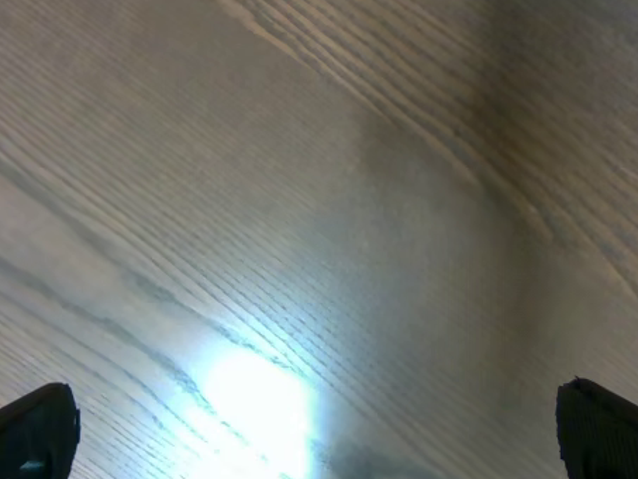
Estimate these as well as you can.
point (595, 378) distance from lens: 32 cm
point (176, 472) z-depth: 34 cm
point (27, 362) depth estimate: 34 cm
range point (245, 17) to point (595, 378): 36 cm
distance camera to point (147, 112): 33 cm
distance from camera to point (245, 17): 33 cm
